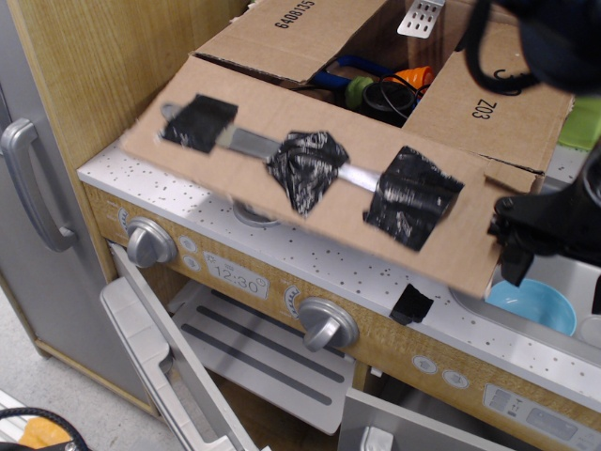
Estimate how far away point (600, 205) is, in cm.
26.4
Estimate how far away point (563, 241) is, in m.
0.324
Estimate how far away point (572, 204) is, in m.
0.311
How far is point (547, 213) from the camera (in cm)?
31.3
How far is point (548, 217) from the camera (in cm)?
31.2
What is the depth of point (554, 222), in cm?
31.0
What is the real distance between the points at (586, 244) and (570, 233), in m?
0.011
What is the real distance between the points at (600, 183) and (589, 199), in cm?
1.0
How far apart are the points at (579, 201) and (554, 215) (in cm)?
2.0
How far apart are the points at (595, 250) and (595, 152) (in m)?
0.051
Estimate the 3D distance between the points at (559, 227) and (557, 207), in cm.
1.3
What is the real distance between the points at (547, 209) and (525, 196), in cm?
1.3
